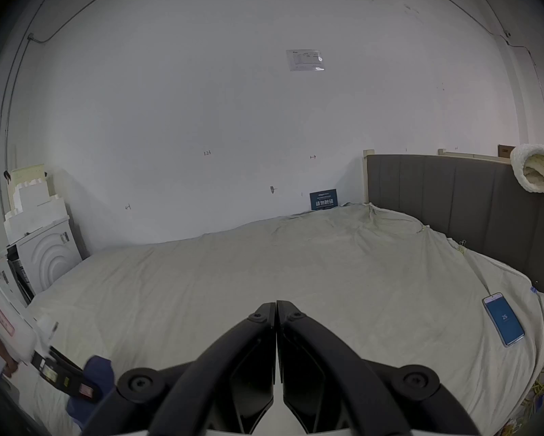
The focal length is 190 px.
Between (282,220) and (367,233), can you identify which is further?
(282,220)

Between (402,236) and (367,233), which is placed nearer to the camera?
(402,236)

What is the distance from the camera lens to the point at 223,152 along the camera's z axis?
104.4 centimetres

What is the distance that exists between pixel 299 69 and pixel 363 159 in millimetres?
679

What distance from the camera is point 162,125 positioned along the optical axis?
37.67 inches

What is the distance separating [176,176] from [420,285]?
1234mm

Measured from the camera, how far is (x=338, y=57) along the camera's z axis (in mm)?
916

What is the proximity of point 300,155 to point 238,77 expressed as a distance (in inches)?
23.62

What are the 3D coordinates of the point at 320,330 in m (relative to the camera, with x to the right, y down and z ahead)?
(0.020, 0.048, 0.071)

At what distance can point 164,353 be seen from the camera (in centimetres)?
32.3

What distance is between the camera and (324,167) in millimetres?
1119

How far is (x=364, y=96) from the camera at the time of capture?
1.002 m

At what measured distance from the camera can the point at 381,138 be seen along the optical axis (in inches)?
42.84

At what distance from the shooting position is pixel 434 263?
1.364 ft

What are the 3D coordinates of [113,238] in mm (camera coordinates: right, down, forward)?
(-1164, 146, 1108)

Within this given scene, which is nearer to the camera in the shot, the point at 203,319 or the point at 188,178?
the point at 203,319

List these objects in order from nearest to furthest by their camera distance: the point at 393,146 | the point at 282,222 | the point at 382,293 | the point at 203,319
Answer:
1. the point at 382,293
2. the point at 203,319
3. the point at 282,222
4. the point at 393,146

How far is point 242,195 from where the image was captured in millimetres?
1121

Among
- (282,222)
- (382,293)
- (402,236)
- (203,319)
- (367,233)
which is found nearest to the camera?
(382,293)

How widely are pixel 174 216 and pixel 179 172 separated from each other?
27.5cm

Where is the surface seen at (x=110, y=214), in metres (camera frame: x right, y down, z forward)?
(-1.147, -0.028, 1.061)

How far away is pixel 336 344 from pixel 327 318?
37.4 centimetres

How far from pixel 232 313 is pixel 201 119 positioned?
1.012 m
